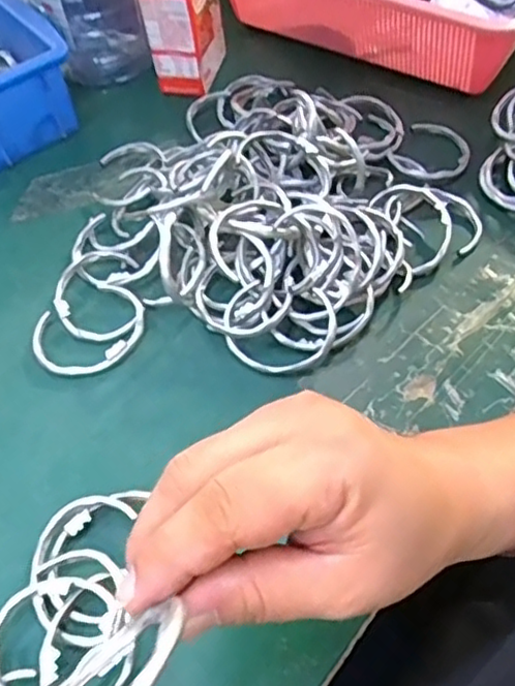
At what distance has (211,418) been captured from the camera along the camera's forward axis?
1.212 ft

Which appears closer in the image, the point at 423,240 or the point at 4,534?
the point at 4,534

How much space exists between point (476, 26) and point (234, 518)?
0.393 metres

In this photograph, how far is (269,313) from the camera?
39.4cm

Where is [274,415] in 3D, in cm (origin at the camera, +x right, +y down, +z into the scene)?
(0.6, 2.3, 21.0)

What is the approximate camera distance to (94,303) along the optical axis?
0.424 metres

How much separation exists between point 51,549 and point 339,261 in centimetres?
21.6

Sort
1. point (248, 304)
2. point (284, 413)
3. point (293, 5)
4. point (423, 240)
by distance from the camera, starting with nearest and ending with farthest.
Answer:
point (284, 413) → point (248, 304) → point (423, 240) → point (293, 5)

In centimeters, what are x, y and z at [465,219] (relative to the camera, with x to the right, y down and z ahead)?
(14.3, -8.4, 43.6)

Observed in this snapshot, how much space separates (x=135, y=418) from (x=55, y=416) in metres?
0.046

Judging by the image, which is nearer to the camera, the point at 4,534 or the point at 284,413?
the point at 284,413

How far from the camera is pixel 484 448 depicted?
9.88 inches

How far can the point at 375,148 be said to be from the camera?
1.519 ft

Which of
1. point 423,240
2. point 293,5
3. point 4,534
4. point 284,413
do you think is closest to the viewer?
point 284,413

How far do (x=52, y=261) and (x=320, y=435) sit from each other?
12.12 inches

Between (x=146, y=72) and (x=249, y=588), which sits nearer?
(x=249, y=588)

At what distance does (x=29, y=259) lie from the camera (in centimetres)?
44.9

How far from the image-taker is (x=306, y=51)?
55.5 cm

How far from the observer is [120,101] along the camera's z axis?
538 mm

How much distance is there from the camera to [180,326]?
407 millimetres

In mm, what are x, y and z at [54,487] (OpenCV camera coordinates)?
(-106, 75, 353)

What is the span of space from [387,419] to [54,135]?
339 millimetres

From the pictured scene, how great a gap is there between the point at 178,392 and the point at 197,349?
30 mm
